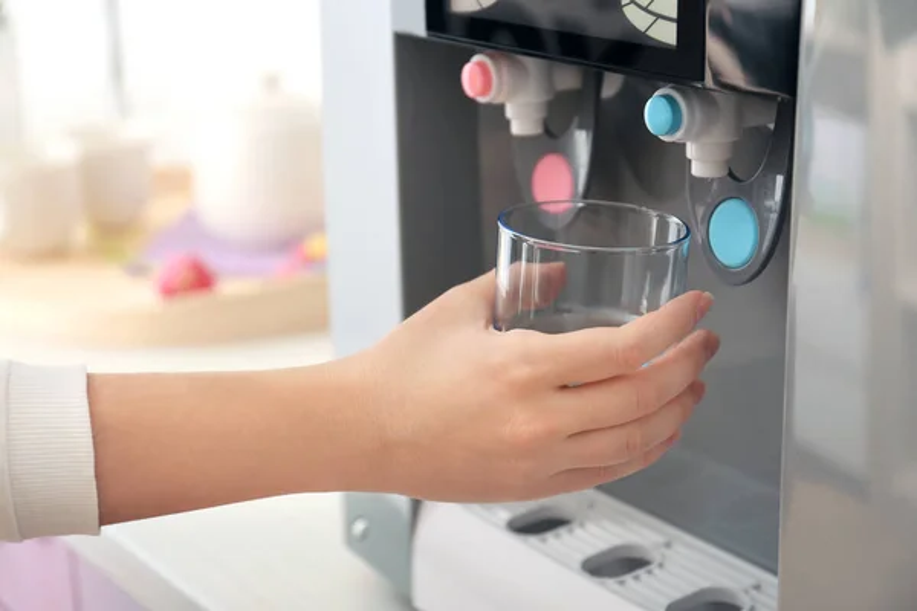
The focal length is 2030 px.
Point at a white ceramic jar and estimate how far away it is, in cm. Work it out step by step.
Position in the image: (260, 170)
Edge pixels: (246, 246), (275, 80)
Apparent span = √((275 − 246)² + (246 − 80)²) = 169 px
True span ≈ 14.4 cm
Distance = focal length × true span / apparent span = 2030 × 14.4 / 169 = 173.0 cm
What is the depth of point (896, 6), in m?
0.89
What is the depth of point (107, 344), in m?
1.58
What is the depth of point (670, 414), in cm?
101.2
